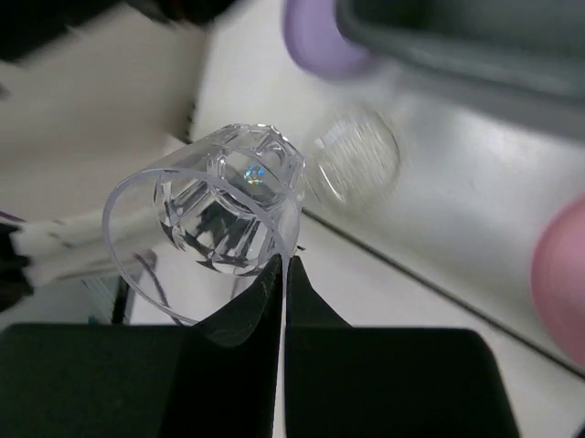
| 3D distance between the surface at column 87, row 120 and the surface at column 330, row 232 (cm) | 49.9 |
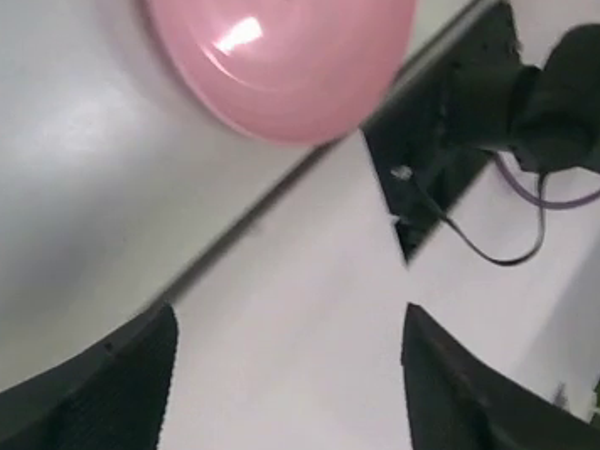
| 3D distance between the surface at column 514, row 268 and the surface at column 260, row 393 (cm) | 33.4 |
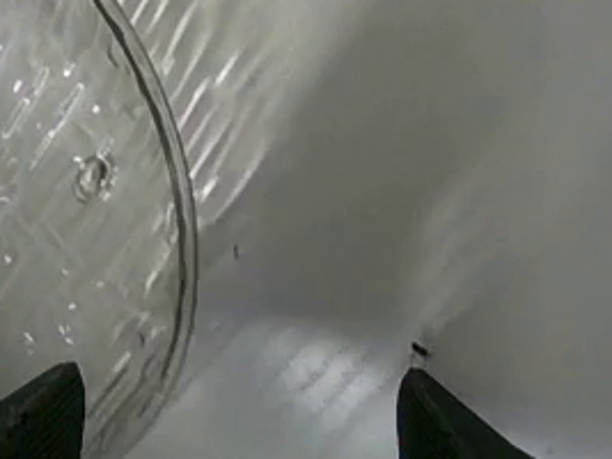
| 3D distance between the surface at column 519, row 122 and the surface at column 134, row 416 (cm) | 9.4 |
